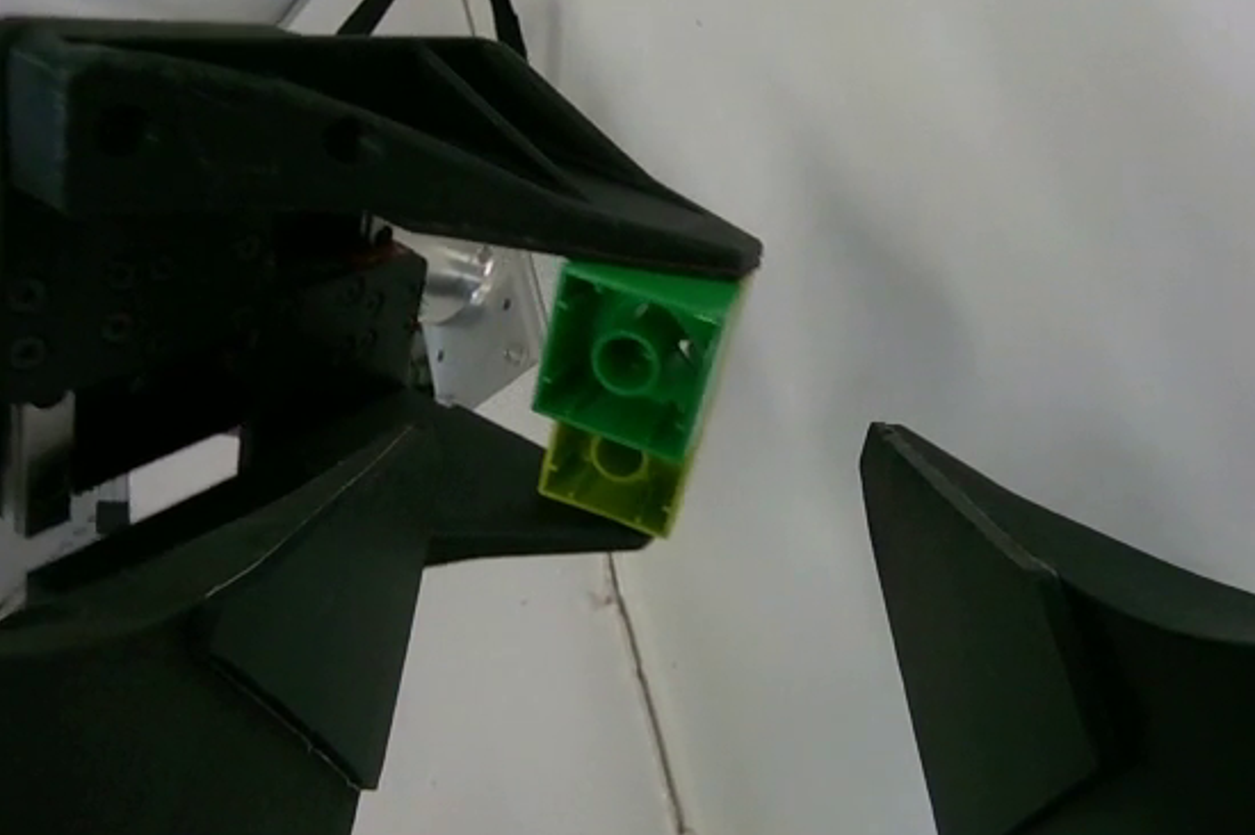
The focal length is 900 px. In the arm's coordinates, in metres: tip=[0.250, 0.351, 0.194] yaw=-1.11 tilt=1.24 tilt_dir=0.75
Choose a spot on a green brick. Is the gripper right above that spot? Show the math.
Green brick: pixel (635, 338)
Spot straight below the gripper: (1038, 506)
Error right in the image ≈ -0.010 m
Error up in the image ≈ 0.022 m
Image right, in the arm's axes = (cos(yaw), sin(yaw)) = (cos(-1.11), sin(-1.11)) = (0.445, -0.896)
Image up, in the arm's axes = (-sin(yaw), cos(yaw)) = (0.896, 0.445)
Move = error right × image right + error up × image up = -0.010 × (0.445, -0.896) + 0.022 × (0.896, 0.445) = (0.015, 0.019) m
Target = tip + move = (0.250, 0.351) + (0.015, 0.019) = (0.265, 0.370) m
Length of the move = √(0.015² + 0.019²) = 0.024 m
Lined up (within 0.02 m)? 0.024 ≥ 0.02, so no
